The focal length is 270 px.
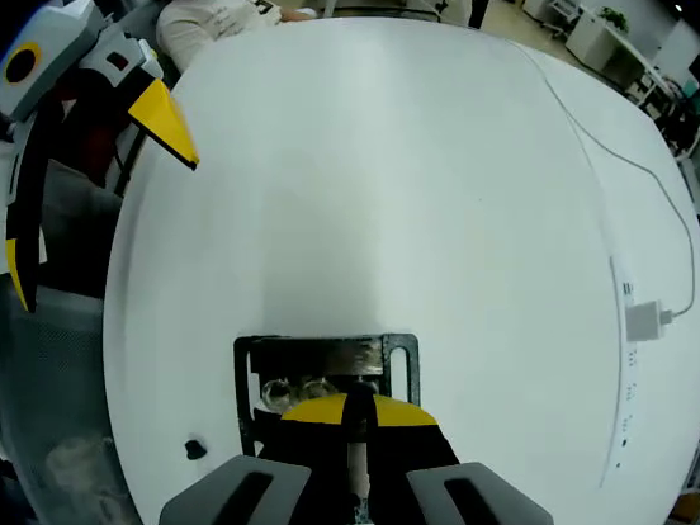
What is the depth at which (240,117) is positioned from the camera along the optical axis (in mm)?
253

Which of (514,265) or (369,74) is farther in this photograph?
(369,74)

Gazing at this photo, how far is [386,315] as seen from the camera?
194mm

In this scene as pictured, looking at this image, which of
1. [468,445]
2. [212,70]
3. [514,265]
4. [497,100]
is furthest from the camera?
[212,70]

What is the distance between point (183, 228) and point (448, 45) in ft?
1.446

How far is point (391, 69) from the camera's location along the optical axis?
271 millimetres

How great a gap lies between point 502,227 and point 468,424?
169 mm

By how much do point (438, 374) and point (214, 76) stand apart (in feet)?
1.481

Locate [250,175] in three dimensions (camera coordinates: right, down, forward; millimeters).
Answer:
(-93, -81, 230)

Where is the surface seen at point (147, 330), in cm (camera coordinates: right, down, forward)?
(-18.8, 6.2, 19.2)

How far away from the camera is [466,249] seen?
0.206m

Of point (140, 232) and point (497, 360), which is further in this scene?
point (140, 232)

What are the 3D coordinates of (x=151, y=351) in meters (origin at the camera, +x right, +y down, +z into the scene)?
(-0.182, 0.080, 0.187)

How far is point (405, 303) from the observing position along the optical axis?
0.643 feet

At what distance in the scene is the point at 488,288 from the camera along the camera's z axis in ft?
0.646

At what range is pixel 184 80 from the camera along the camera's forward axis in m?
0.291

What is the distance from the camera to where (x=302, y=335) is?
0.191 meters

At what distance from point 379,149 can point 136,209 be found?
0.270 metres

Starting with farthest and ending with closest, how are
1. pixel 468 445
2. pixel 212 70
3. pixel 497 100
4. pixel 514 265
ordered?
pixel 212 70, pixel 497 100, pixel 514 265, pixel 468 445

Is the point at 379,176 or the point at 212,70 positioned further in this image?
the point at 212,70

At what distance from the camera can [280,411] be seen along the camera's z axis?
0.434 ft

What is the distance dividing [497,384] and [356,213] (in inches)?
7.16

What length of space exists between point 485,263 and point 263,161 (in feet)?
0.716
